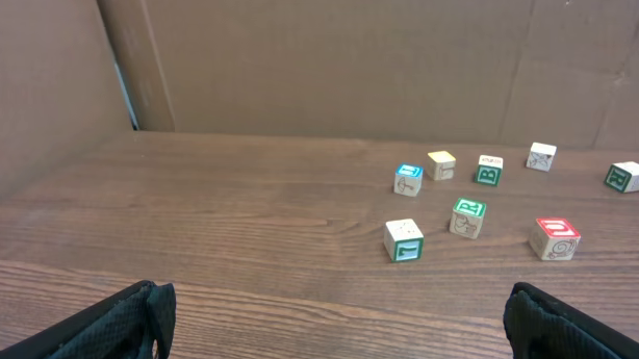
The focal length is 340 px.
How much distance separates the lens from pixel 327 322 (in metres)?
0.286

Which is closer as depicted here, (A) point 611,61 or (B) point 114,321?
(B) point 114,321

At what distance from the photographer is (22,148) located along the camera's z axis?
54.4 cm

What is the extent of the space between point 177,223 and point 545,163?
1.702ft

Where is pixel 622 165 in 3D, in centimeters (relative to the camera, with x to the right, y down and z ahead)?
(40.0, -1.8, 43.4)

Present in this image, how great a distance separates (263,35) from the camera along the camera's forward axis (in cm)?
61.0

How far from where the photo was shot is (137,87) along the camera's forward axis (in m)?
0.752

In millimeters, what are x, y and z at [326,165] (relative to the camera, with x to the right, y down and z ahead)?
(11, -21, 536)

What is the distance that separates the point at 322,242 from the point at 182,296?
149 mm

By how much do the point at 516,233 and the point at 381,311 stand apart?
7.66 inches

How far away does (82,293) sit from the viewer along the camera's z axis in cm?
32.4

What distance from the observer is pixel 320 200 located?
45.2cm

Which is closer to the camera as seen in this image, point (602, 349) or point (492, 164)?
point (602, 349)

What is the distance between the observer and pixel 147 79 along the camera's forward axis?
0.733 m

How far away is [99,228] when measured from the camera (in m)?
0.416

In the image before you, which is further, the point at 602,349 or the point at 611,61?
the point at 611,61

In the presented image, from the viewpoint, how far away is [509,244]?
0.359 meters

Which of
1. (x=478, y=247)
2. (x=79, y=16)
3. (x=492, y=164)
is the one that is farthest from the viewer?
(x=79, y=16)

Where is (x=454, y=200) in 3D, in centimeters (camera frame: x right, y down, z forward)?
(17.6, 2.7, 43.7)

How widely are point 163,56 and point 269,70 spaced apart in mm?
233

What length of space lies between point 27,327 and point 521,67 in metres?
0.686

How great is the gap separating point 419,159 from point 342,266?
274 millimetres

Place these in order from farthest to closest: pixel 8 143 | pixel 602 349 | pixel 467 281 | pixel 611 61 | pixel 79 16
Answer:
pixel 79 16
pixel 8 143
pixel 611 61
pixel 467 281
pixel 602 349
